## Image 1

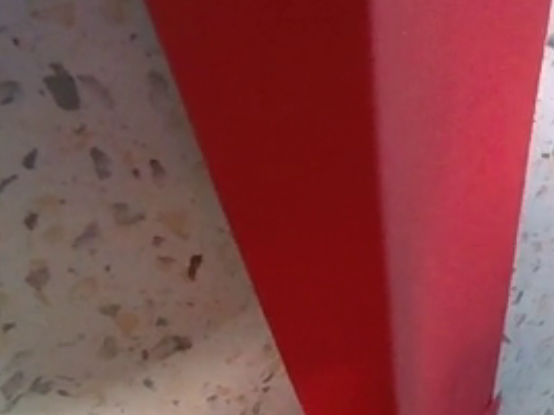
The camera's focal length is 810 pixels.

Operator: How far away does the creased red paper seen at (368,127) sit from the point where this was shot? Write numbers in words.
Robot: Nine centimetres
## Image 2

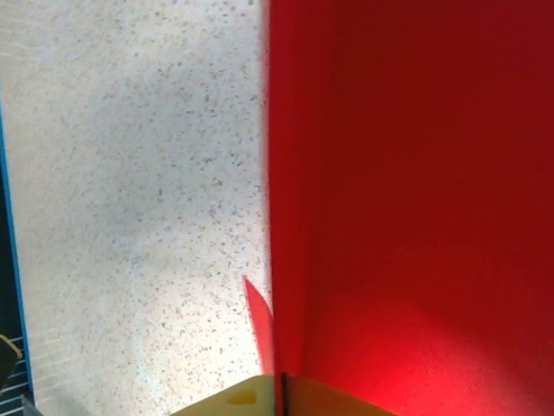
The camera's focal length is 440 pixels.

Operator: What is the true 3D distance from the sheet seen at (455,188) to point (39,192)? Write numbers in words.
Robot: Fifty centimetres
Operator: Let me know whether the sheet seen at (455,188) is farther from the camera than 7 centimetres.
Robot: Yes
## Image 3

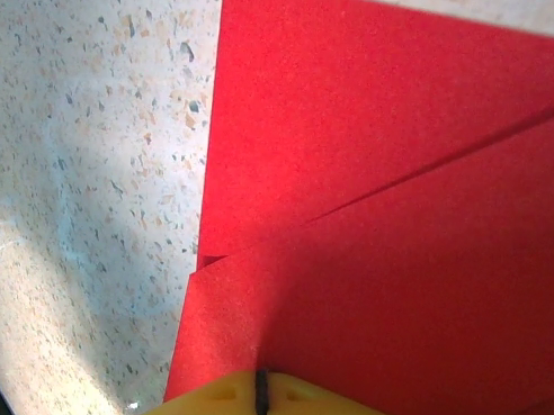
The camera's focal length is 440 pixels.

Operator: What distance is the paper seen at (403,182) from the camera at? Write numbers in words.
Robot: Six centimetres
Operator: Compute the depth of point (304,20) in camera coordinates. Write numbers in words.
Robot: Six centimetres
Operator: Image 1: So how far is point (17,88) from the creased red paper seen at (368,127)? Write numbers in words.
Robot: Four centimetres
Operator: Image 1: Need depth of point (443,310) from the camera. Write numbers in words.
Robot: Twelve centimetres
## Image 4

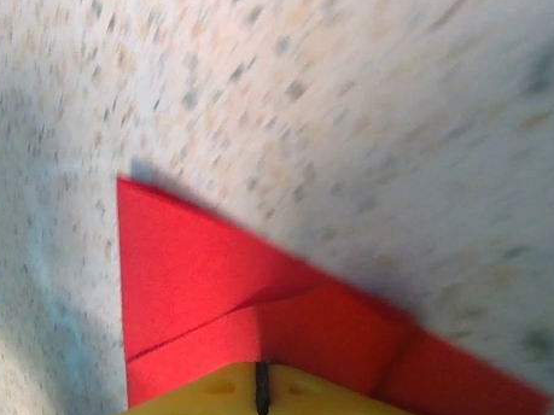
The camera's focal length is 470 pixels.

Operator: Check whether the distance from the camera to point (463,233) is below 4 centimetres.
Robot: No
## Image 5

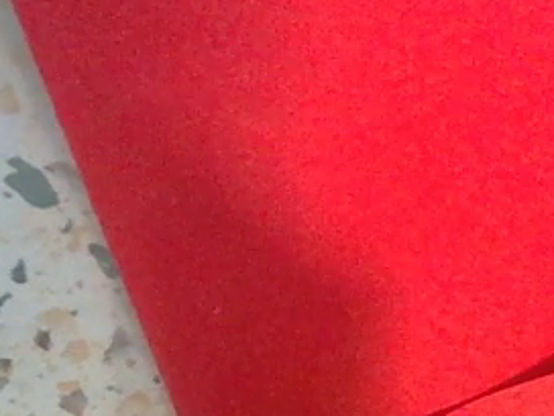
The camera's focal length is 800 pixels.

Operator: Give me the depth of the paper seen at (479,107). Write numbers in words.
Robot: Eight centimetres
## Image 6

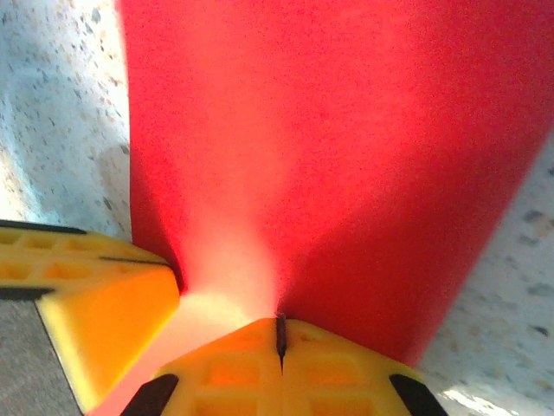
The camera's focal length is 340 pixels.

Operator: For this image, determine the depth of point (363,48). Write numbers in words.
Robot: Six centimetres
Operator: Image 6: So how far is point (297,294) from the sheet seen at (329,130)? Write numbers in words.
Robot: Four centimetres
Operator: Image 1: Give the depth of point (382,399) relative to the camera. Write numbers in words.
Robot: Eleven centimetres
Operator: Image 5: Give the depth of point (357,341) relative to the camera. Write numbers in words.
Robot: Eight centimetres
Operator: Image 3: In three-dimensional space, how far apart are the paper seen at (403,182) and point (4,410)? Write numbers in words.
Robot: Forty-six centimetres
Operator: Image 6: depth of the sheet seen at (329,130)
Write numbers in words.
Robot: Seven centimetres
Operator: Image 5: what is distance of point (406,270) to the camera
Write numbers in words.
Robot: Eight centimetres
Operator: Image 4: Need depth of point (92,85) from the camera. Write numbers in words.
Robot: Twelve centimetres
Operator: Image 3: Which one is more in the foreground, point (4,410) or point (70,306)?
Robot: Point (70,306)
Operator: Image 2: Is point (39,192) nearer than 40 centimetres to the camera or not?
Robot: No
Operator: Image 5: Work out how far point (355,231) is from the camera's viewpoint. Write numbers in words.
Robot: Eight centimetres
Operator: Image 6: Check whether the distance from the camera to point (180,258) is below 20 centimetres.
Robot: Yes
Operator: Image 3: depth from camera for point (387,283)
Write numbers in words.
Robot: Six centimetres
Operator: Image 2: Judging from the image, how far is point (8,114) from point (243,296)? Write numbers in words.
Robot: Forty-nine centimetres
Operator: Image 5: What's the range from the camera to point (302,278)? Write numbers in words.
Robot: Eight centimetres
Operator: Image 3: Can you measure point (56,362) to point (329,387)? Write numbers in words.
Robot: Nineteen centimetres
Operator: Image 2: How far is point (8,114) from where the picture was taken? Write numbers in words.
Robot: Fifty-nine centimetres
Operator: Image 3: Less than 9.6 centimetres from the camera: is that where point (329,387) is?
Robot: Yes
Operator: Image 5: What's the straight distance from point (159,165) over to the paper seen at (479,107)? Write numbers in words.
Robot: Three centimetres
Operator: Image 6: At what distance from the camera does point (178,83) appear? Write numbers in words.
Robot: Eight centimetres
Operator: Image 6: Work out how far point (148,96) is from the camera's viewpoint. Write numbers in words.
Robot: Nine centimetres
